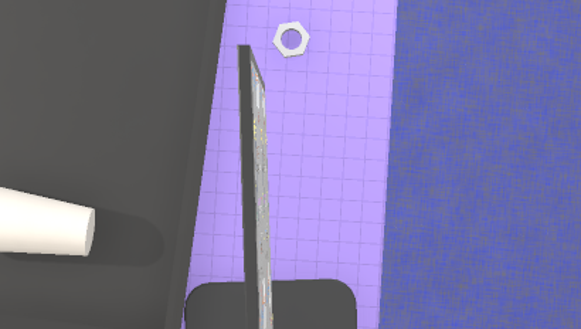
measured depth of the nut at (282, 31) = 1.24 m
3D dist the cup at (27, 223) to the nut at (282, 31) = 0.31 m
the cup at (27, 223) z distance from camera = 1.19 m
viewer distance to the surface at (119, 58) = 1.25 m
closer to camera (the surface at (14, 234) vs the surface at (397, 36)) = the surface at (14, 234)
line length the surface at (397, 36) to the surface at (101, 271) = 1.02 m
deeper of the surface at (496, 109) and the surface at (252, 169) = the surface at (496, 109)
